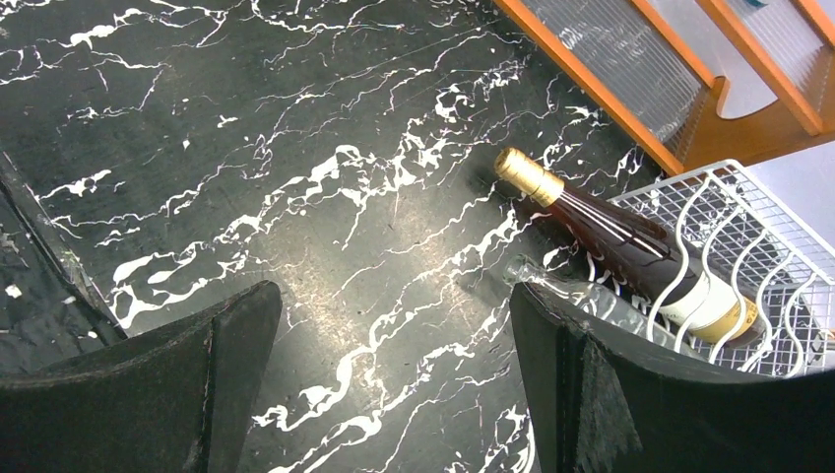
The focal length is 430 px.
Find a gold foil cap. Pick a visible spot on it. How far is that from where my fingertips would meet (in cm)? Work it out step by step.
Where the fingertips would meet: pixel (395, 291), depth ≈ 14.9 cm
Gold foil cap: pixel (520, 169), depth ≈ 38.5 cm
Ahead = object depth − fingertip depth = 38.5 − 14.9 = 23.6 cm
Right of the fingertips ≈ 10.0 cm
Down from the fingertips ≈ -8.1 cm
Distance = √(ahead² + right² + down²) = √(23.6² + 10.0² + (-8.1)²) = 26.9 cm
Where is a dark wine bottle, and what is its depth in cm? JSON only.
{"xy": [633, 245], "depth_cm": 40.5}
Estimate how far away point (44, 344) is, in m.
0.264
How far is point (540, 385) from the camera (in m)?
0.119
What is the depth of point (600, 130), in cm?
49.9
